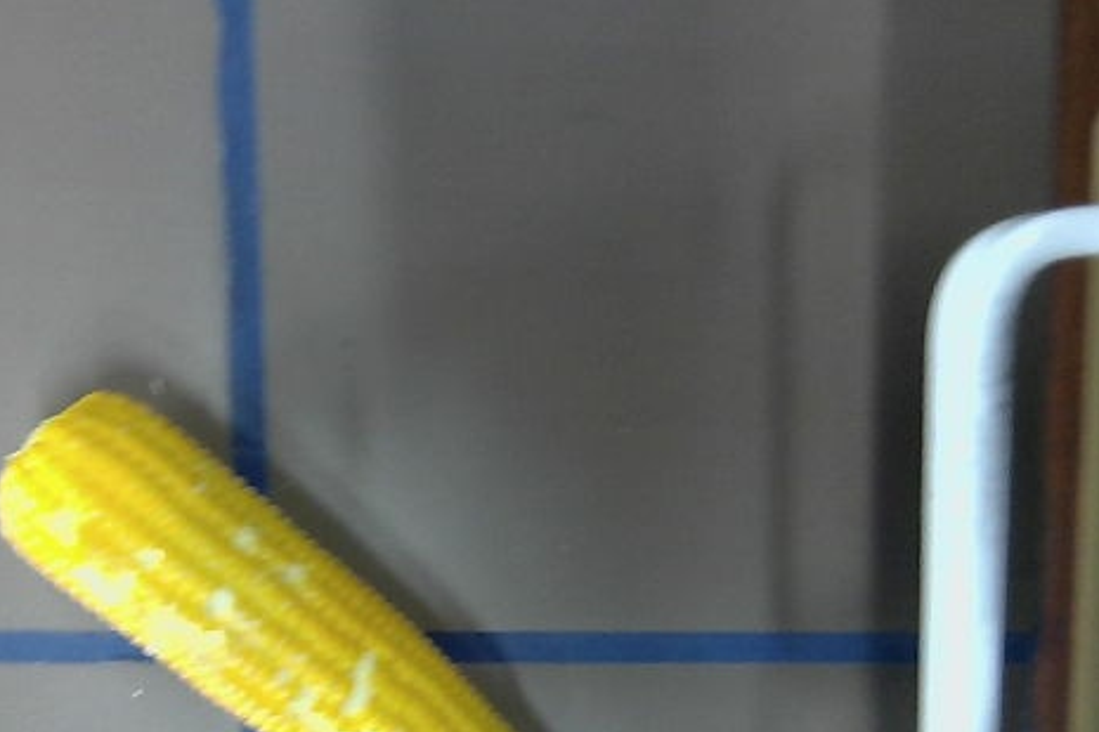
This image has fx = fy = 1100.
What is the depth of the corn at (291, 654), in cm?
28.4
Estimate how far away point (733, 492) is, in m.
0.325
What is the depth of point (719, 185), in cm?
30.8
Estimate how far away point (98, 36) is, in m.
0.291
